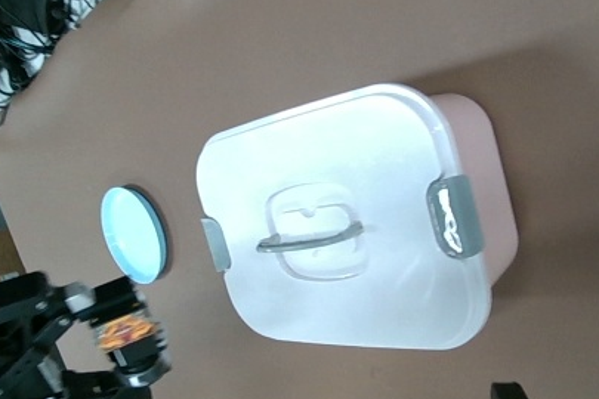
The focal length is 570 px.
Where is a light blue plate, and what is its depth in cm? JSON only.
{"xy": [135, 235], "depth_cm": 105.0}
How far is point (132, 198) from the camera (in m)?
1.01
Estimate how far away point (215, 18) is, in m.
0.79
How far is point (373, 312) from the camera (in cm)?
54.1
